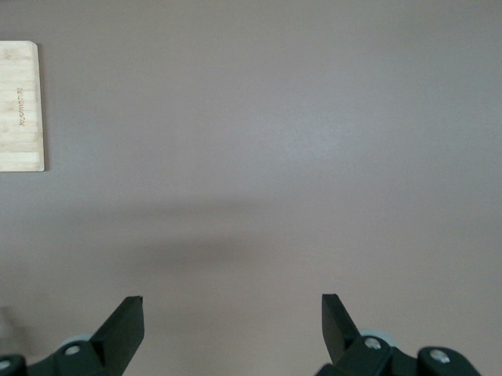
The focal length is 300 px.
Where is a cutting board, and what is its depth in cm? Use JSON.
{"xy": [21, 140], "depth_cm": 57.3}
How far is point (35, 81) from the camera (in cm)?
56.8
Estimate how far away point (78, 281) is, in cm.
61.0
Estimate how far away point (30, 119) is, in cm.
57.1
